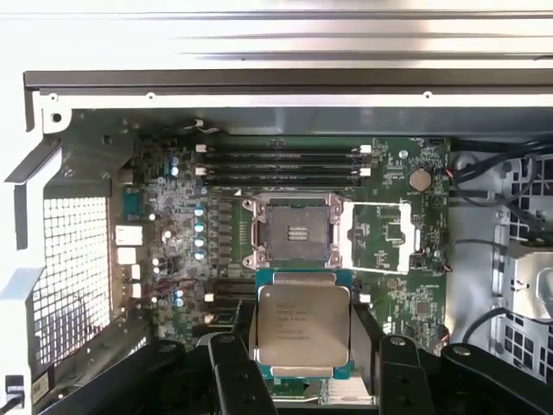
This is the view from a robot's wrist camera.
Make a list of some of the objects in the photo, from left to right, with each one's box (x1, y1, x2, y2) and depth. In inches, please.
1. green computer motherboard: [125, 132, 449, 353]; 12.5 in
2. black cable: [144, 118, 219, 138]; 10.8 in
3. metal CPU socket: [257, 284, 350, 367]; 6.2 in
4. metal CPU socket: [267, 206, 330, 261]; 12.7 in
5. black cable: [442, 239, 508, 271]; 13.3 in
6. black cable: [450, 154, 538, 208]; 13.0 in
7. black cable: [451, 135, 550, 154]; 13.0 in
8. black cable: [454, 142, 553, 183]; 13.1 in
9. black cable: [461, 307, 553, 343]; 12.5 in
10. black cable: [505, 203, 547, 233]; 11.5 in

